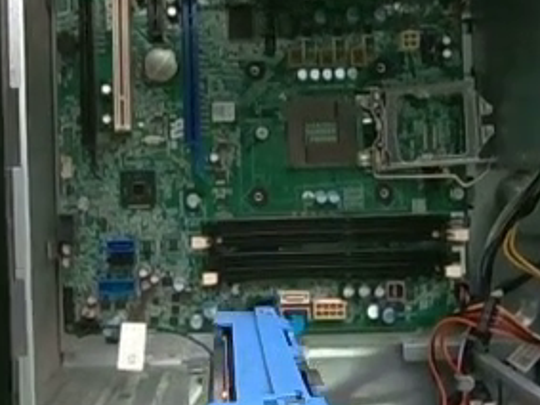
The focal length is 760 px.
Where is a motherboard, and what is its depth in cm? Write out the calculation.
Pixel: (270, 121)
Edges: (58, 133), (480, 130)
Apparent span = √((480 - 58)² + (133 - 130)²) = 422 px
Real span ≈ 24.5 cm
Distance = focal length · real span / apparent span = 760 · 24.5 / 422 = 44.1 cm
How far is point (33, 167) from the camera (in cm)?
41.2
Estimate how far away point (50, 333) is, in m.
0.435
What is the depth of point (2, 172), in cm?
29.7
